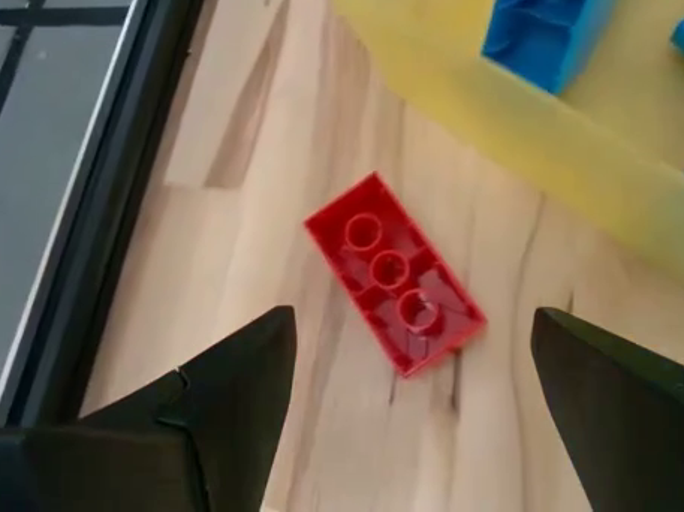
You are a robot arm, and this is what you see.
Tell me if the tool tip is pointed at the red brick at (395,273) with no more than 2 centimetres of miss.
yes
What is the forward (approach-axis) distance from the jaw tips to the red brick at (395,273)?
The forward offset of the red brick at (395,273) from the gripper's fingertips along the tool axis is 47 millimetres.
